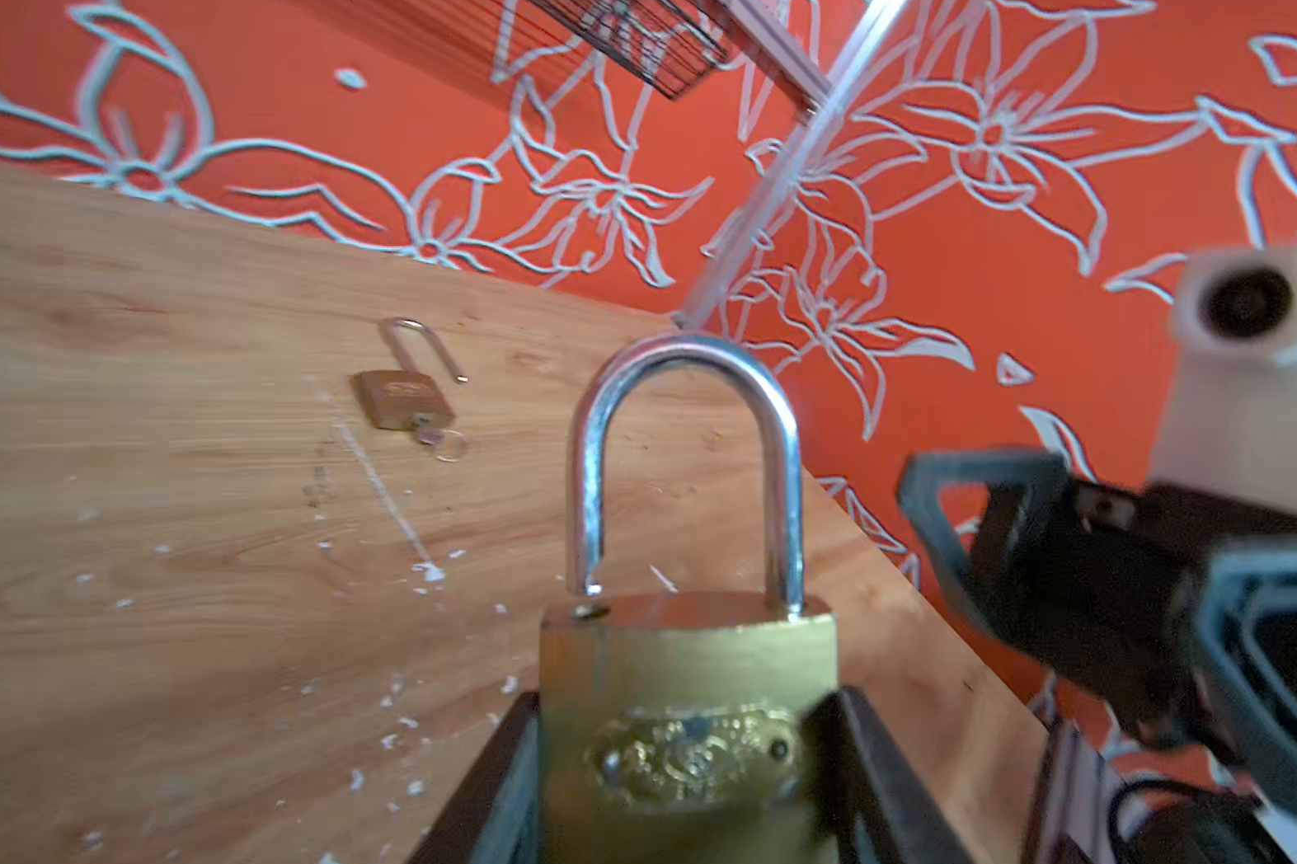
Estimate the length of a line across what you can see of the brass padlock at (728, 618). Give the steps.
Actual size ≈ 4.7 cm
Opposite edges: (542, 619), (835, 618)
Size in the image = √((835 − 542)² + (619 − 618)²) = 293 px
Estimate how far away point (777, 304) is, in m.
0.899
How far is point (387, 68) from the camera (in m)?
0.497
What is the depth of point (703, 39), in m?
0.647
